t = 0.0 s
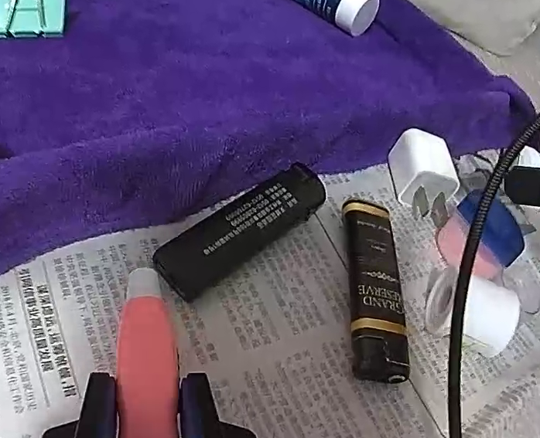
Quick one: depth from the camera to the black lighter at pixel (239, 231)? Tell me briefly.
About 17 cm from the camera.
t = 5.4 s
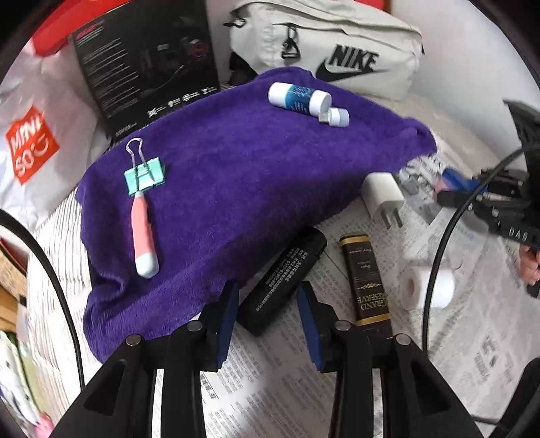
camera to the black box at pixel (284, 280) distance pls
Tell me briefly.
Approximately 12 cm.
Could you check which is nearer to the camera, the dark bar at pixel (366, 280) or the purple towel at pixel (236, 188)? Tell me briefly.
The dark bar, I think.
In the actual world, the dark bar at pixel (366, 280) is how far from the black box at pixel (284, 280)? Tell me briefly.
Around 5 cm, point to point.
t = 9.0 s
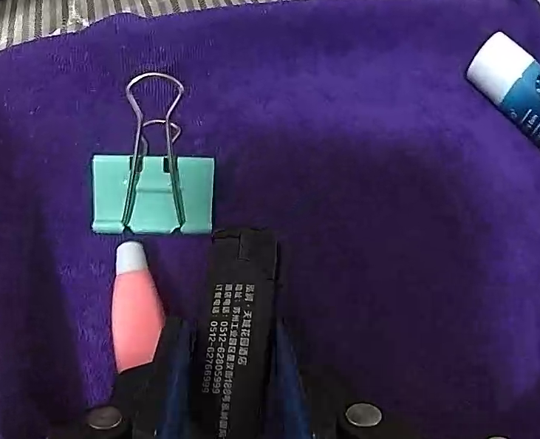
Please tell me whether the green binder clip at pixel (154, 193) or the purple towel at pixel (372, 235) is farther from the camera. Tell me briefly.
The purple towel, I'd say.
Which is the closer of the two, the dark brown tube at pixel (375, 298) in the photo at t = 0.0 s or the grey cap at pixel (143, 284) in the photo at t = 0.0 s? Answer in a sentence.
The grey cap is the nearer one.
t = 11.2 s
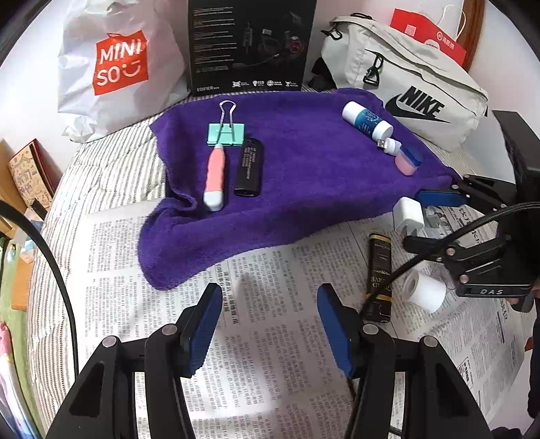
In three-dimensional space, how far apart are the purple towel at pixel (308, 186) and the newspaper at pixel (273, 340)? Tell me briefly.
Straight line: 14 cm.
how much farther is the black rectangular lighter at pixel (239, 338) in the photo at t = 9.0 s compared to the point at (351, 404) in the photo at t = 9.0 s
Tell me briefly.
Roughly 3 cm farther from the camera.
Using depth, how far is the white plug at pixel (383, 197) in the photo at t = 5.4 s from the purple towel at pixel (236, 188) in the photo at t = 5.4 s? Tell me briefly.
roughly 12 cm
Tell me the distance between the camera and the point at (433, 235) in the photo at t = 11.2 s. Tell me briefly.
Looks like 19 cm.
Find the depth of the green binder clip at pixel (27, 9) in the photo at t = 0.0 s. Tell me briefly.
21 cm, roughly.
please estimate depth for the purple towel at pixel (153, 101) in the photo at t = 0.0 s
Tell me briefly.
21 cm.
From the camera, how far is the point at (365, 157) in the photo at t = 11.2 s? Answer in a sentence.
The camera is 25 cm from the point at (365, 157) in the photo at t = 11.2 s.
